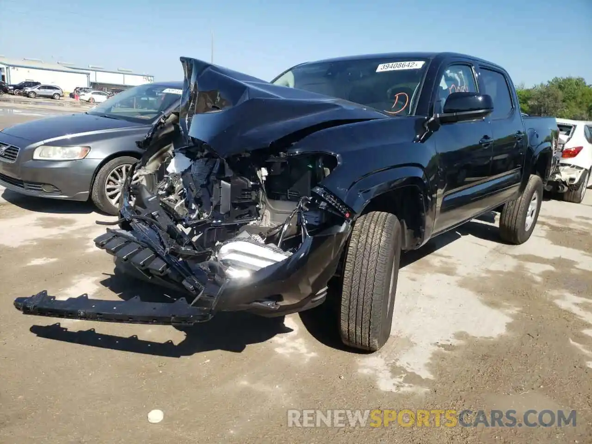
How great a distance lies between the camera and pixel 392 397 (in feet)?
8.55

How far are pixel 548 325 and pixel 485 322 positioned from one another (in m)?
0.48

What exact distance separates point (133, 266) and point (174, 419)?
891 mm

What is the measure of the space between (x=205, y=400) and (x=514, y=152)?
3.92m

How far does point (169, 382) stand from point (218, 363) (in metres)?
0.33

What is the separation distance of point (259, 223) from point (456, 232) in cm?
413

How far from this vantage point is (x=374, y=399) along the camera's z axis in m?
2.58

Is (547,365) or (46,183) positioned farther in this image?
(46,183)

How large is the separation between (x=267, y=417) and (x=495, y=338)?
6.18ft

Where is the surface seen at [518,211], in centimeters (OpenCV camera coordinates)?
(260, -12, 548)

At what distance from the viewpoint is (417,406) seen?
2.55m

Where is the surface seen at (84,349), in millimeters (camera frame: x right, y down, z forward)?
(-1300, 783, 2873)

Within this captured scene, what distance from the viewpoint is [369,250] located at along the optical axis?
2.71 m

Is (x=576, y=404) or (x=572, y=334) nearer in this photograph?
(x=576, y=404)

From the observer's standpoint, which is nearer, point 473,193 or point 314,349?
point 314,349

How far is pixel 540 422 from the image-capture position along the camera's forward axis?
248 cm

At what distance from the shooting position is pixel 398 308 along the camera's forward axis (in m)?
3.76

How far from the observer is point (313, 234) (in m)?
2.39

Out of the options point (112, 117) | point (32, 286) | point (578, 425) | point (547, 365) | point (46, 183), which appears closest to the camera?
point (578, 425)

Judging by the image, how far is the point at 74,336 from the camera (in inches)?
118

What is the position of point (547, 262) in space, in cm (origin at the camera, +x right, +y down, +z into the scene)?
(282, 45, 524)

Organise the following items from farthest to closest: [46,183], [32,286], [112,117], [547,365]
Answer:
[112,117] → [46,183] → [32,286] → [547,365]

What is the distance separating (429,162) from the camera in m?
3.17
